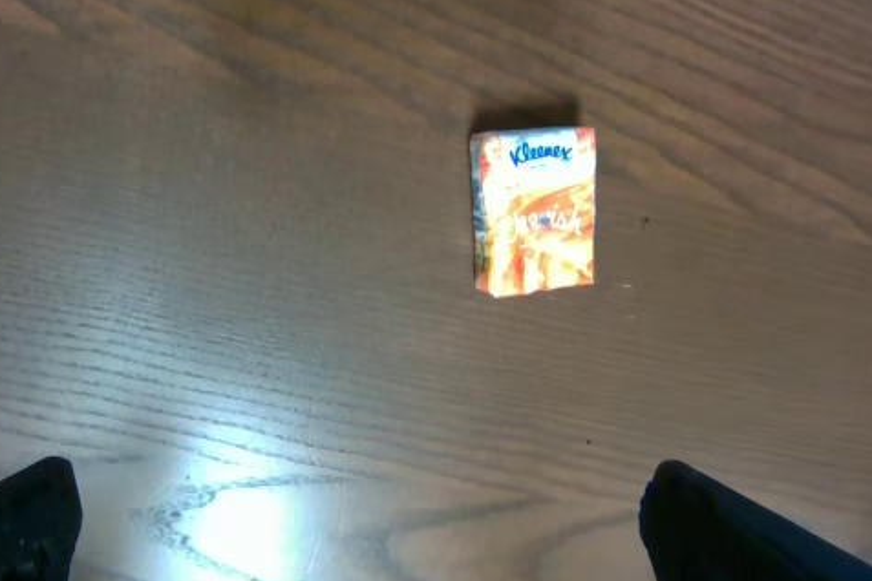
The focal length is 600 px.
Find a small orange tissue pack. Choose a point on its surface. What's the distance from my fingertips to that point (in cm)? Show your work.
Where the fingertips would meet: pixel (350, 492), depth ≈ 9.5 cm
Small orange tissue pack: pixel (532, 165), depth ≈ 26.1 cm
Forward = object depth − fingertip depth = 26.1 − 9.5 = 16.6 cm
Right of the fingertips ≈ 7.8 cm
Down from the fingertips ≈ -8.5 cm
Straight-line distance = √(forward² + right² + down²) = √(16.6² + 7.8² + (-8.5)²) = 20.2 cm
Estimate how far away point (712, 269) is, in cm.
32.6
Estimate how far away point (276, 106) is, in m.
0.262
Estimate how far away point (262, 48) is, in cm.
25.5
